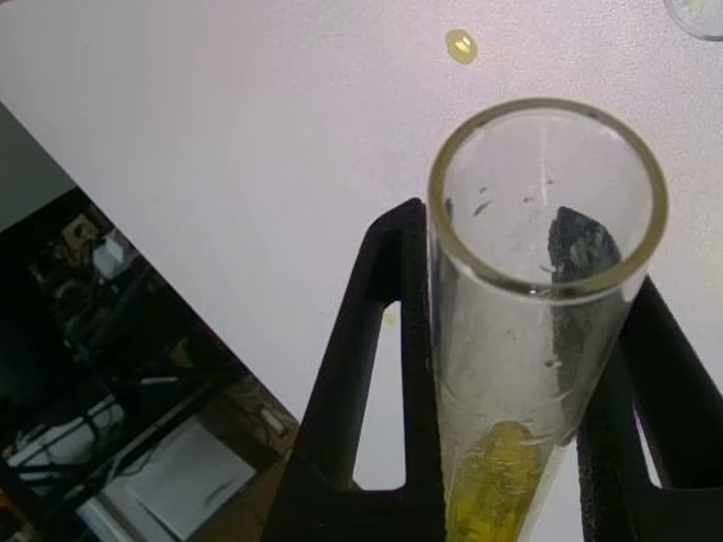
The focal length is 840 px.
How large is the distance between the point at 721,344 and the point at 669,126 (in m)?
0.070

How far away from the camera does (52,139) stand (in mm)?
498

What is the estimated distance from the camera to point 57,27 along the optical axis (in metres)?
0.416

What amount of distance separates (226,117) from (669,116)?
0.201 m

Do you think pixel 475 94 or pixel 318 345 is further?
pixel 318 345

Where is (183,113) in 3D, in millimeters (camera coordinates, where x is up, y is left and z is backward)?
(71, 79, -382)

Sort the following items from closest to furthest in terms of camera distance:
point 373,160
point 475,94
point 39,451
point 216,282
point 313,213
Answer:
point 475,94 → point 373,160 → point 313,213 → point 216,282 → point 39,451

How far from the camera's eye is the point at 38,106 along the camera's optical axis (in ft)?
1.591

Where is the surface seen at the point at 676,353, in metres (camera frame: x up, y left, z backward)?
(-0.010, -0.037, -0.096)

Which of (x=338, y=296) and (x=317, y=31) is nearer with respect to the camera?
(x=317, y=31)

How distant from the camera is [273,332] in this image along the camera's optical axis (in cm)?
44.4

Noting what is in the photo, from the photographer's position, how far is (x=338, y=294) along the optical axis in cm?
37.5

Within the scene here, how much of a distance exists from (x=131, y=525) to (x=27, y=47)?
2.413 m

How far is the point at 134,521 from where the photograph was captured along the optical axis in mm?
2639

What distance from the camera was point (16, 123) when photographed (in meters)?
0.794

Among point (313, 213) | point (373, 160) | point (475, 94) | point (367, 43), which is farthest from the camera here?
point (313, 213)

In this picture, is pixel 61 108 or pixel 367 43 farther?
pixel 61 108

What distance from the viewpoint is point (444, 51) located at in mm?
252

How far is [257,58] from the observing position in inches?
12.60

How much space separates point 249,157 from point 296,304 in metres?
0.081

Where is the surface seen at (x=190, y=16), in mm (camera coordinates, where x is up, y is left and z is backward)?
(101, 67, -335)

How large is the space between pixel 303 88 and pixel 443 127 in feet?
0.215

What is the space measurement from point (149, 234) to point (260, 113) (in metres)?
0.170
